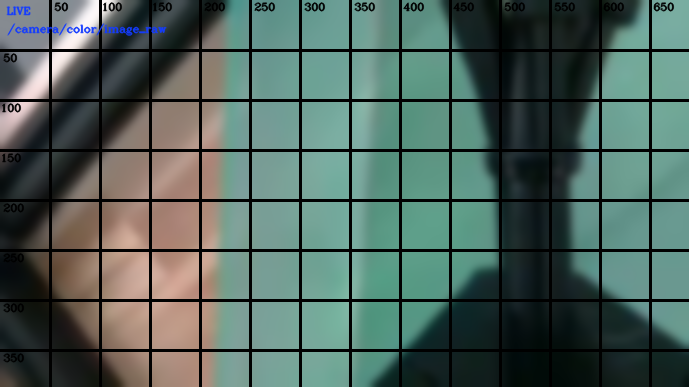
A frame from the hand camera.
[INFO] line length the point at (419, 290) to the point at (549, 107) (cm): 15.3
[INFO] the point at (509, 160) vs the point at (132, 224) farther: point at (132, 224)
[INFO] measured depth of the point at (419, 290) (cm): 22.7
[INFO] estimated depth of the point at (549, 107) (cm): 8.0
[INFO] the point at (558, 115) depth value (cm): 8.0
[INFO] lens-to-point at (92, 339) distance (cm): 29.2
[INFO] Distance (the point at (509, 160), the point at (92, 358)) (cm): 24.5
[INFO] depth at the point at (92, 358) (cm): 28.8
